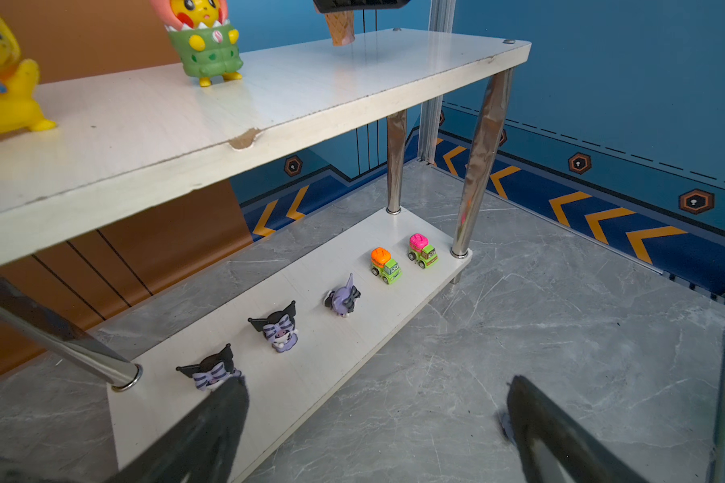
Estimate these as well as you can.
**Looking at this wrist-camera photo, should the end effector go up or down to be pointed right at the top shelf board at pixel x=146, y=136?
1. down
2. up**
2

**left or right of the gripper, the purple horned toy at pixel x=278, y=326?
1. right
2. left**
2

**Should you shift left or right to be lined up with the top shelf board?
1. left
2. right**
1

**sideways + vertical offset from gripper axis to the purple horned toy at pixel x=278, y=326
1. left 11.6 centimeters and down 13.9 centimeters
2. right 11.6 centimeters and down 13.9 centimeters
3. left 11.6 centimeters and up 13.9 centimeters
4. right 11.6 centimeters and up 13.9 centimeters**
1

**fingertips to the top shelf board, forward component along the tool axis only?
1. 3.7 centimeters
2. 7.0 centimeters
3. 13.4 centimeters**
2

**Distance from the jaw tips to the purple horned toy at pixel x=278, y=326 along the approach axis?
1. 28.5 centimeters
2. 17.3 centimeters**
2

